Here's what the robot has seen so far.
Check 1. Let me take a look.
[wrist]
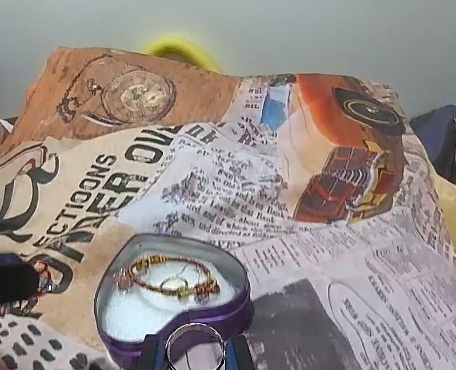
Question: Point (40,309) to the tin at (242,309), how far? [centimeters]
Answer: about 14.9 centimeters

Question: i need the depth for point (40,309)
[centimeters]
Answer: about 22.0 centimeters

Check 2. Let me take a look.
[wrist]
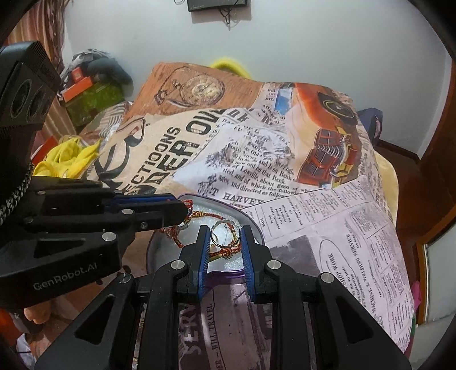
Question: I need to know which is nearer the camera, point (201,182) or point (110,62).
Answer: point (201,182)

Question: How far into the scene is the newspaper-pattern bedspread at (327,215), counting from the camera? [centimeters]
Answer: about 17.0 centimeters

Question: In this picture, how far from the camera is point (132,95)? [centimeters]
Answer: about 138.3 centimeters

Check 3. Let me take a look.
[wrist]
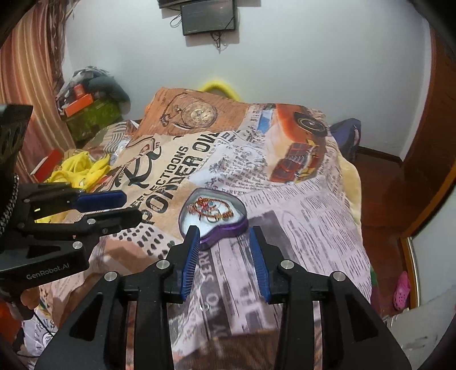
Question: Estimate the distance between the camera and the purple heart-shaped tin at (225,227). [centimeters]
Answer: about 23.8 centimeters

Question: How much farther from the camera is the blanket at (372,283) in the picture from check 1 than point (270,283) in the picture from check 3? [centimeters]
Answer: 17.5 centimeters

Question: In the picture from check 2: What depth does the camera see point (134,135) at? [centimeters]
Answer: about 26.7 centimeters

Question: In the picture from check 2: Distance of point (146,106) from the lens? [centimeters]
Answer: about 44.7 centimeters

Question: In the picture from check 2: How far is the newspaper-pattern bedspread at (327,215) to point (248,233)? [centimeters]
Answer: about 11.9 centimeters

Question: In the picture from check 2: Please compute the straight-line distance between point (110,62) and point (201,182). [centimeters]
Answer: about 160.6 centimeters

